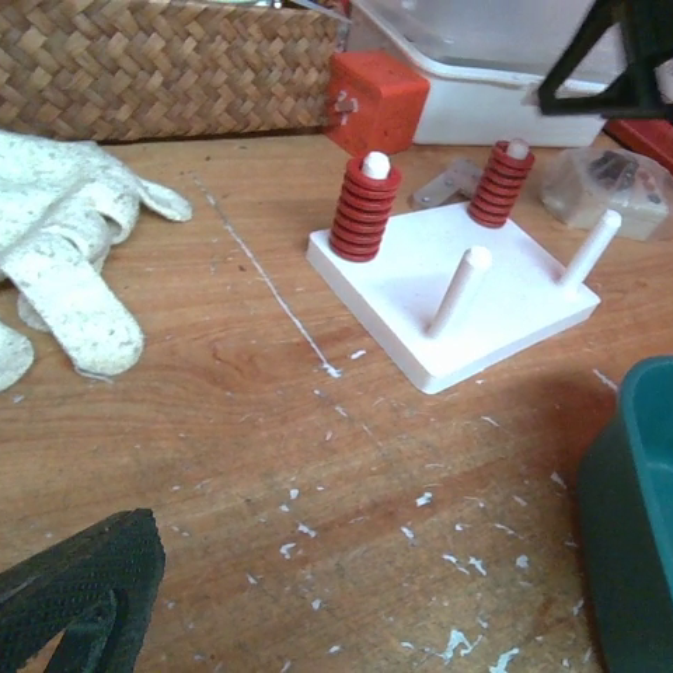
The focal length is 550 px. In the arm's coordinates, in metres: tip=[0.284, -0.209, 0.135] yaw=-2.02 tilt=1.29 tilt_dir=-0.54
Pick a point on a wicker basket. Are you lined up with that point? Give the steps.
Wicker basket: at (58, 69)
Going straight down, the gripper lands: below the picture
Error right in the picture: about -0.186 m
Error up in the picture: about 0.262 m
Picture right, in the arm's axes = (cos(yaw), sin(yaw)) = (cos(-2.02), sin(-2.02)) = (-0.434, -0.901)
Picture up, in the arm's axes = (-sin(yaw), cos(yaw)) = (0.901, -0.434)
Move = error right * picture right + error up * picture up = -0.186 * (-0.434, -0.901) + 0.262 * (0.901, -0.434) = (0.317, 0.054) m
New position = tip + move = (0.284, -0.209) + (0.317, 0.054) = (0.601, -0.155) m
Distance to move = sqrt(0.317^2 + 0.054^2) = 0.322 m
Lined up (within 0.02 m)? 0.322 >= 0.02, so no
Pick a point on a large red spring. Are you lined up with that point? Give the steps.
Large red spring: at (506, 174)
Going straight down, the gripper lands: below the picture
Error right in the picture: about 0.075 m
Error up in the picture: about 0.295 m
Picture right, in the arm's axes = (cos(yaw), sin(yaw)) = (cos(-2.02), sin(-2.02)) = (-0.434, -0.901)
Picture up, in the arm's axes = (-sin(yaw), cos(yaw)) = (0.901, -0.434)
Move = error right * picture right + error up * picture up = 0.075 * (-0.434, -0.901) + 0.295 * (0.901, -0.434) = (0.233, -0.196) m
New position = tip + move = (0.284, -0.209) + (0.233, -0.196) = (0.517, -0.405) m
Distance to move = sqrt(0.233^2 + (-0.196)^2) = 0.304 m
Lined up (within 0.02 m)? 0.304 >= 0.02, so no
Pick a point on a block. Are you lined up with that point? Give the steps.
Block: at (375, 94)
Going straight down, the gripper lands: below the picture
Error right in the picture: about -0.020 m
Error up in the picture: about 0.359 m
Picture right, in the arm's axes = (cos(yaw), sin(yaw)) = (cos(-2.02), sin(-2.02)) = (-0.434, -0.901)
Picture up, in the arm's axes = (-sin(yaw), cos(yaw)) = (0.901, -0.434)
Move = error right * picture right + error up * picture up = -0.020 * (-0.434, -0.901) + 0.359 * (0.901, -0.434) = (0.332, -0.138) m
New position = tip + move = (0.284, -0.209) + (0.332, -0.138) = (0.616, -0.347) m
Distance to move = sqrt(0.332^2 + (-0.138)^2) = 0.360 m
Lined up (within 0.02 m)? 0.360 >= 0.02, so no
